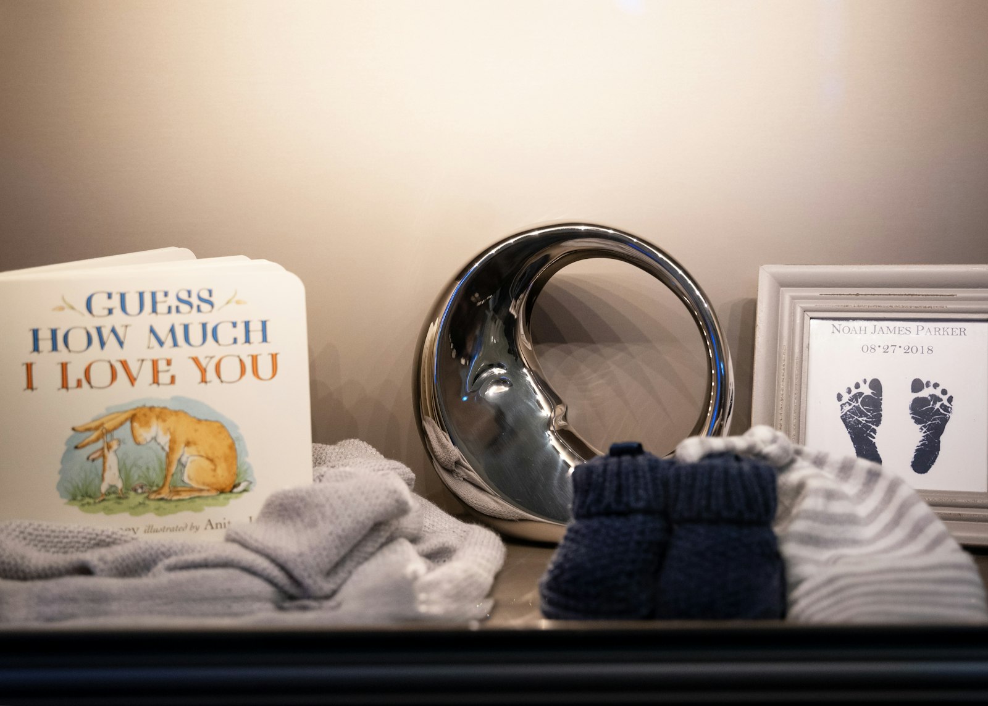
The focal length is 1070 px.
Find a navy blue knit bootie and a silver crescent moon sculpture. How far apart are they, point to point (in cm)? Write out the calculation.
Navy blue knit bootie: pixel (610, 541), depth ~ 48.3 cm
Silver crescent moon sculpture: pixel (509, 381), depth ~ 70.2 cm
Offset in the image plane ~ 7.9 cm
Depth offset = 70.2 - 48.3 = 21.9 cm
Total distance = sqrt(offset in the image plane**2 + depth offset**2) = sqrt(7.9**2 + 21.9**2) = 23.3 cm
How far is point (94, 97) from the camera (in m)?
0.752
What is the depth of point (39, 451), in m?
0.595
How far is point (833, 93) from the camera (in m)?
0.730
